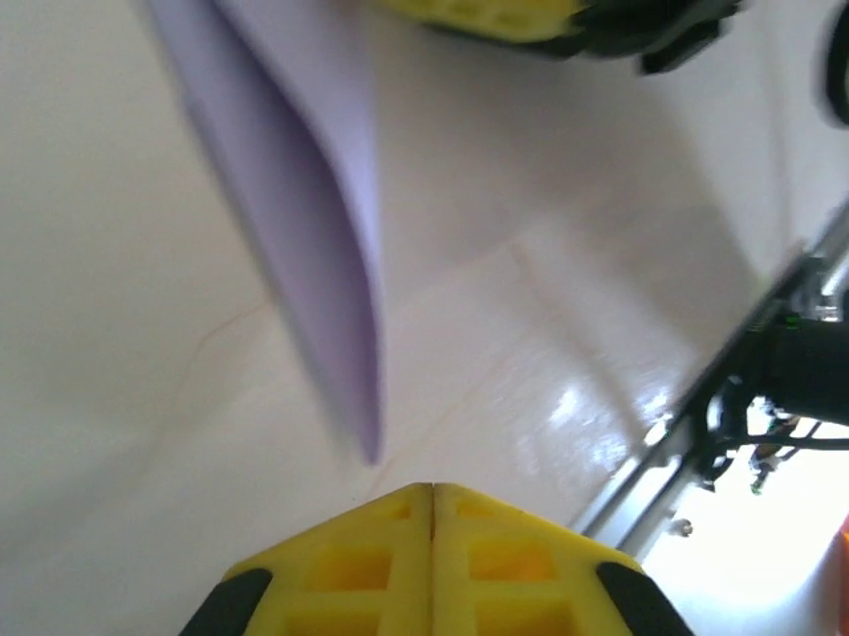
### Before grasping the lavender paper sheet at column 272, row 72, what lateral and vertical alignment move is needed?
left 0.036 meters / up 0.071 meters

